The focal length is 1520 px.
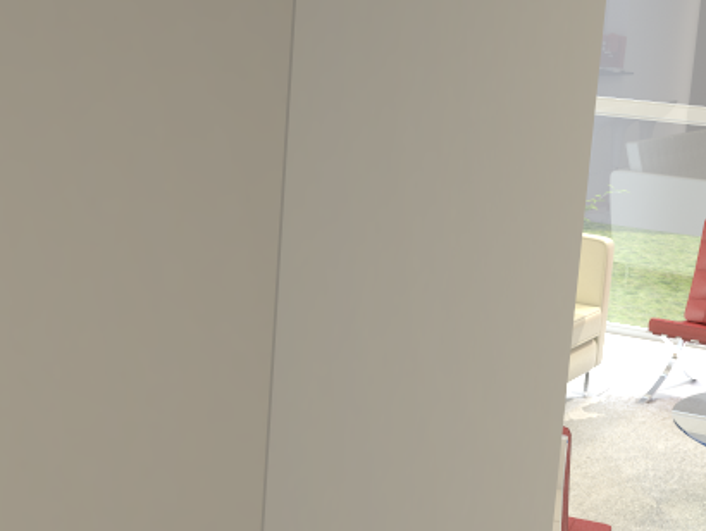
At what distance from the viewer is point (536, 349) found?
1974mm

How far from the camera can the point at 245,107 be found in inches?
52.9

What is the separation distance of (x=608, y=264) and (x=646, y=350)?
1.36 meters

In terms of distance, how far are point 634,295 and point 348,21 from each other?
711cm

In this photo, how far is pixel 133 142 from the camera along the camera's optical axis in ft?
4.60

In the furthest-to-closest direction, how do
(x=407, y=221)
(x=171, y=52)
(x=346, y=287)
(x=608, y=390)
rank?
1. (x=608, y=390)
2. (x=407, y=221)
3. (x=346, y=287)
4. (x=171, y=52)

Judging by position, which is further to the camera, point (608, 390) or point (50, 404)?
point (608, 390)

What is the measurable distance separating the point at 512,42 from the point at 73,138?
0.56m

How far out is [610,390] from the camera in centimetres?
712

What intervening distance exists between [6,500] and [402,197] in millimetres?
504

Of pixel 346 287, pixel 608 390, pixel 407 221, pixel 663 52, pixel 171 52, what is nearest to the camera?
pixel 171 52

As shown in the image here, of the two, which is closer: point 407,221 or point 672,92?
point 407,221

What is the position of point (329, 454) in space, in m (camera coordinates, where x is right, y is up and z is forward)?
(-0.02, -0.18, 1.49)

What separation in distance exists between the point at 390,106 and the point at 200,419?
36 cm

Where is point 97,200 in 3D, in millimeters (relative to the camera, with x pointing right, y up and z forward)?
(-240, 60, 1430)

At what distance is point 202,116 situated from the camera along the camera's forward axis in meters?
1.36

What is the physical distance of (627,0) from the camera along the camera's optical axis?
8.14 metres

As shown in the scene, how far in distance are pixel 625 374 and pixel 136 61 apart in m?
6.30

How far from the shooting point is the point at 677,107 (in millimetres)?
8076

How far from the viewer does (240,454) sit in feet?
4.56

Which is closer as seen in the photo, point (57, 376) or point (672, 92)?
point (57, 376)

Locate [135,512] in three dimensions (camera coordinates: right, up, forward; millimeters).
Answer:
(-209, -237, 1455)

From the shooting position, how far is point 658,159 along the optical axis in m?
8.17
